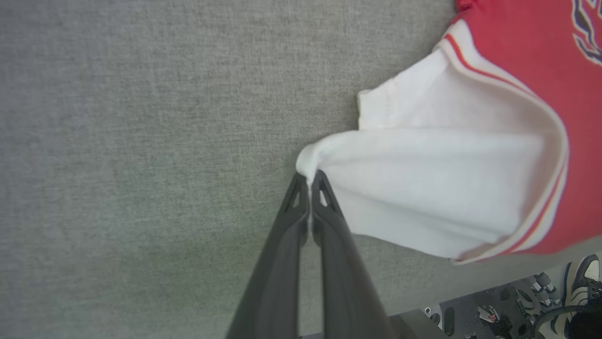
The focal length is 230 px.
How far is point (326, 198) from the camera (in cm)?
8.9
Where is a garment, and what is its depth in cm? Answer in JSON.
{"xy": [463, 184], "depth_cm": 11.4}
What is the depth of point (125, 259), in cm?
10.3
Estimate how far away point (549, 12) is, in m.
0.118
